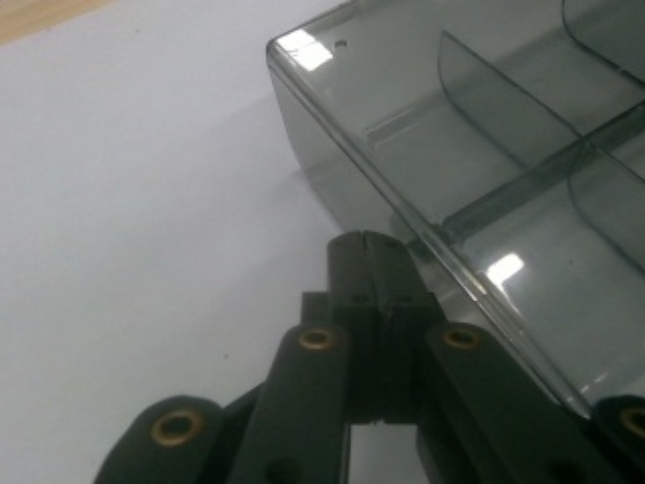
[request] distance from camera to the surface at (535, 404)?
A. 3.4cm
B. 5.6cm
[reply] B
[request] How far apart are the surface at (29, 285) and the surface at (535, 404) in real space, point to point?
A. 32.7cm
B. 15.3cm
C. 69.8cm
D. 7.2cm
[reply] B
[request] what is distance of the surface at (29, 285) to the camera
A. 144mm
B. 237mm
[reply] A
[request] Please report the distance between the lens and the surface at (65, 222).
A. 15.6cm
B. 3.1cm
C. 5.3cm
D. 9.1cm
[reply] A
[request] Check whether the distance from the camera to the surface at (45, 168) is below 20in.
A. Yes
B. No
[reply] A
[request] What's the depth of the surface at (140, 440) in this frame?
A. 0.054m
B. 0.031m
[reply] A
